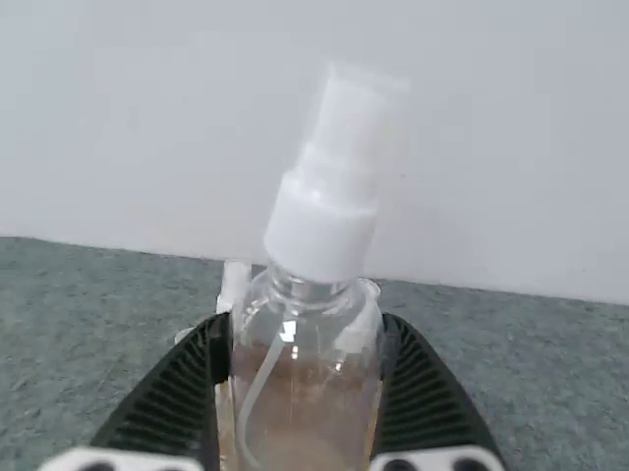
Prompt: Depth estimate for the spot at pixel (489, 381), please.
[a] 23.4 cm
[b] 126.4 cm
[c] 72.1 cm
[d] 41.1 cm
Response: [d]

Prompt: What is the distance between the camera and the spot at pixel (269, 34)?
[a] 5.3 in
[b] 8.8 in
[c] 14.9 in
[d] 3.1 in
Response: [c]

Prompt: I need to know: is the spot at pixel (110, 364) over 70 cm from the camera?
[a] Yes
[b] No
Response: [b]

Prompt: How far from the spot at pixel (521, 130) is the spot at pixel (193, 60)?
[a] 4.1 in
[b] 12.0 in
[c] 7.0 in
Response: [b]

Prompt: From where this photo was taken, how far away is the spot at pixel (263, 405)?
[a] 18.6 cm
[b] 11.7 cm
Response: [b]

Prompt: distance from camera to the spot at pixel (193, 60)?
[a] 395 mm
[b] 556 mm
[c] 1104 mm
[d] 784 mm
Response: [a]

